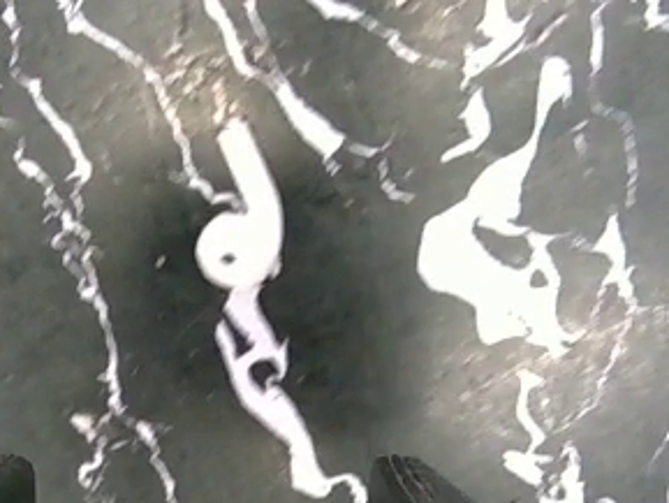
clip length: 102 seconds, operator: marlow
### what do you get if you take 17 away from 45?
45 minus 17 is 28.

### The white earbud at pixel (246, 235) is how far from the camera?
19.0 cm

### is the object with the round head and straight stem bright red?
no, it's white.

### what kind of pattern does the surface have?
marble-like veins and blotches

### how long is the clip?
the clip is 102 seconds long.

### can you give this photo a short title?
small white gadget on a marbled surface

